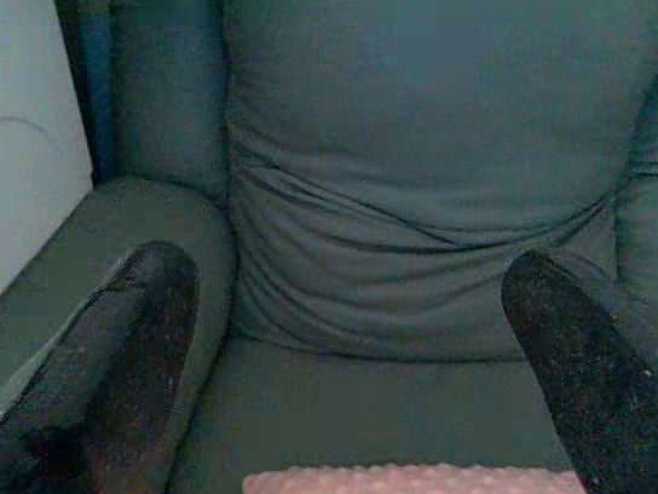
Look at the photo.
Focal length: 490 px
| real distance the point at <342, 358> to the point at <396, 411> | 9.4cm. |
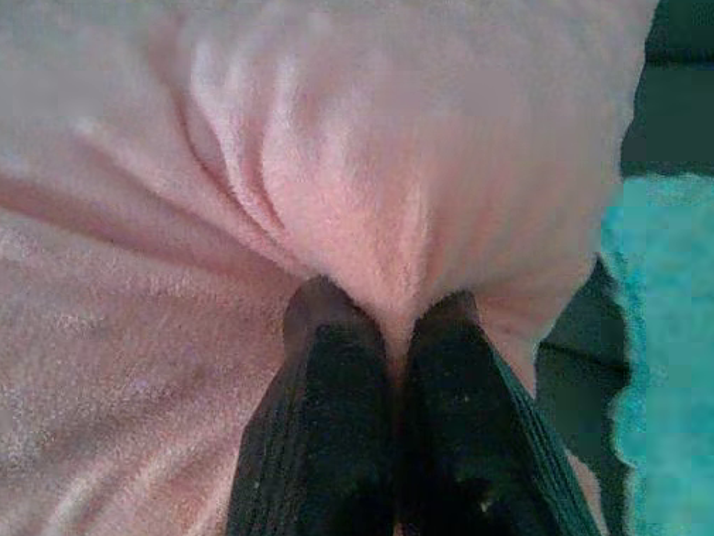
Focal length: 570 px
| real distance the point at <335, 287> to the point at <191, 286> | 3.6cm. |
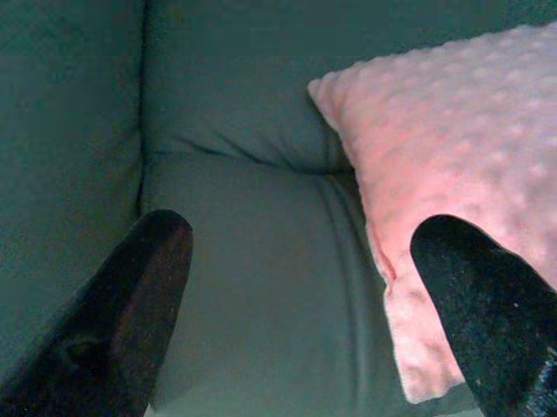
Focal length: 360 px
| real distance the point at <378, 72> to the point at <117, 98> | 21.5cm. |
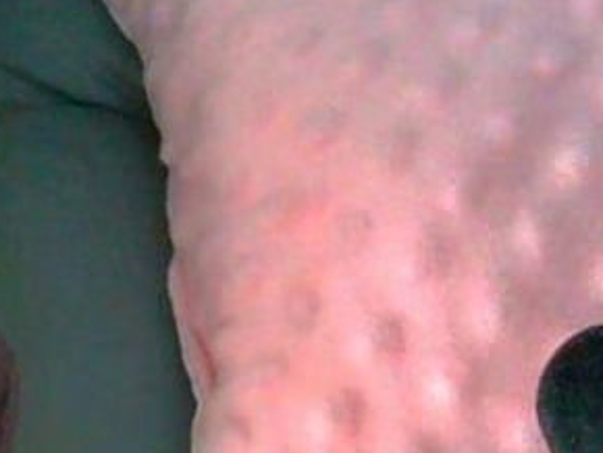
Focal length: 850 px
| real distance the point at <329, 391> to the point at <468, 158> | 6.1cm. |
